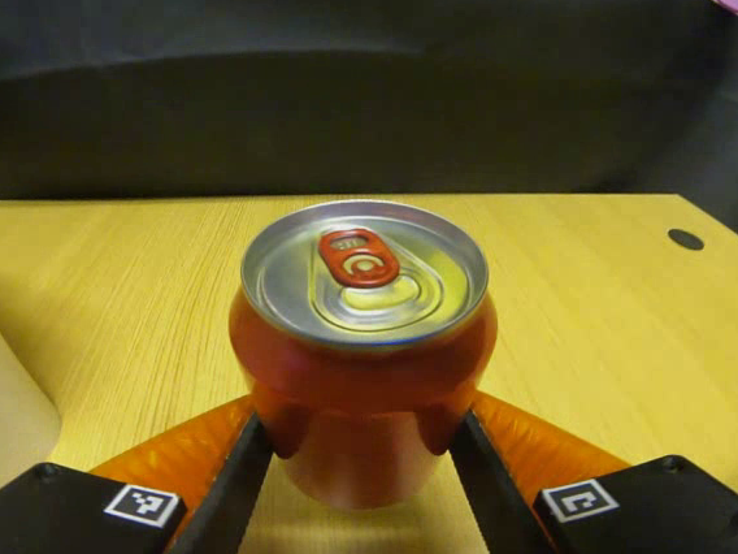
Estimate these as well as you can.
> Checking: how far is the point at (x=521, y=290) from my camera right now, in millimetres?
312 mm.
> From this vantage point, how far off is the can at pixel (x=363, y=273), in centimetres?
8.8 cm.
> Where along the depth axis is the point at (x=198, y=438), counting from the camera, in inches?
4.3 in.
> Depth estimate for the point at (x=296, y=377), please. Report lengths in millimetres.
83 mm.
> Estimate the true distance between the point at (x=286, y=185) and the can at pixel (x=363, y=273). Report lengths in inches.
13.9 in.
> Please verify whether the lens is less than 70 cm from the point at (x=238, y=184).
Yes.
